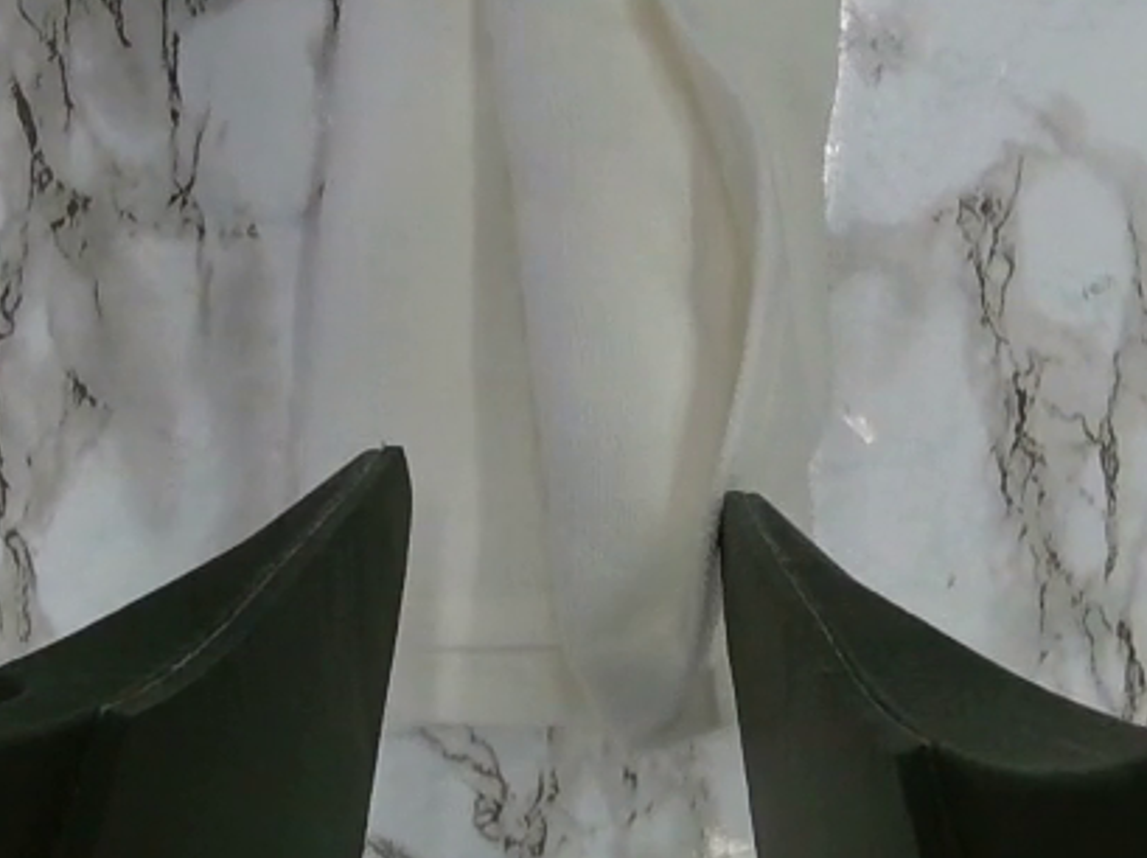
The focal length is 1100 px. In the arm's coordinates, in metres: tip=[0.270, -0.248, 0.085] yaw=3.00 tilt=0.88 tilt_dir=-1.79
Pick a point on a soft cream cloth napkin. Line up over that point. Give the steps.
Soft cream cloth napkin: at (570, 281)
Going straight down, the gripper lands at: (544, 498)
Offset right in the picture: about 0.004 m
Offset up in the picture: about 0.035 m
Picture right, in the arm's axes = (cos(yaw), sin(yaw)) = (cos(3.00), sin(3.00)) = (-0.990, 0.141)
Picture up, in the arm's axes = (-sin(yaw), cos(yaw)) = (-0.141, -0.990)
Move = offset right * picture right + offset up * picture up = 0.004 * (-0.990, 0.141) + 0.035 * (-0.141, -0.990) = (-0.009, -0.034) m
Goal = tip + move = (0.270, -0.248) + (-0.009, -0.034) = (0.261, -0.282) m
Length of the move = sqrt((-0.009)^2 + (-0.034)^2) = 0.035 m
Lined up before moving (within 0.02 m)? 0.035 >= 0.02, so no
